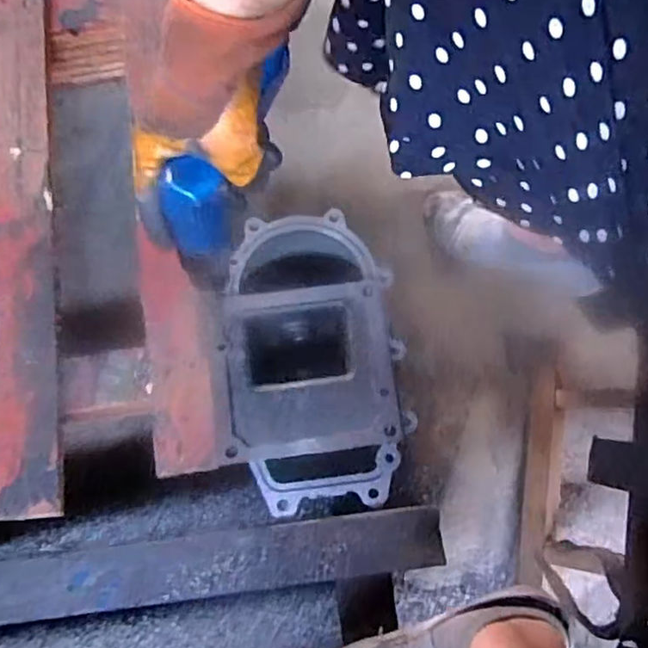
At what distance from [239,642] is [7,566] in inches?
9.35

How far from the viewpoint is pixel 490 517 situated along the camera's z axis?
66.3 centimetres

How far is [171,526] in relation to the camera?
653 mm

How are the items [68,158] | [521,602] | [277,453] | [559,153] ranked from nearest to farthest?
[559,153], [521,602], [277,453], [68,158]

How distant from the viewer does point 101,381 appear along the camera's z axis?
605 millimetres

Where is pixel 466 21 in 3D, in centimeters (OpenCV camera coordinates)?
(7.6, -16.1, 33.9)

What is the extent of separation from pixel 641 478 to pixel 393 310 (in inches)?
14.41

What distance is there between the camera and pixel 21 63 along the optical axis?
2.135 ft

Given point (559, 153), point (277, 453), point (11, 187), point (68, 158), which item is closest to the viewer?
point (559, 153)

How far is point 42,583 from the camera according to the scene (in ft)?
1.744

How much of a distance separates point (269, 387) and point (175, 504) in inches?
7.70

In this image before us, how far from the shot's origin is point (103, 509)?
655 millimetres

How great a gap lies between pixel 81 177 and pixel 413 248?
1.350 ft

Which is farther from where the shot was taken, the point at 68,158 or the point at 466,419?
the point at 68,158

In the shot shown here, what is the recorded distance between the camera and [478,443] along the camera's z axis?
0.681m

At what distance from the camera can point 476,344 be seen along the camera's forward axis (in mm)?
690

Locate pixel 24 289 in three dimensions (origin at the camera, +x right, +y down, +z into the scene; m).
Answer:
(-0.289, -0.033, 0.610)

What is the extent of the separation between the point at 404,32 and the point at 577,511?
1.705 ft

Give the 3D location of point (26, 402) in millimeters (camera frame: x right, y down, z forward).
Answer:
(-275, 72, 584)

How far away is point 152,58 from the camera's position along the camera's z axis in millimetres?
650

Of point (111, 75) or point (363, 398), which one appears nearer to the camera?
point (363, 398)

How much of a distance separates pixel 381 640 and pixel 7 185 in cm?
54.7

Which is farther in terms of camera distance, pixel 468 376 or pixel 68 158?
pixel 68 158
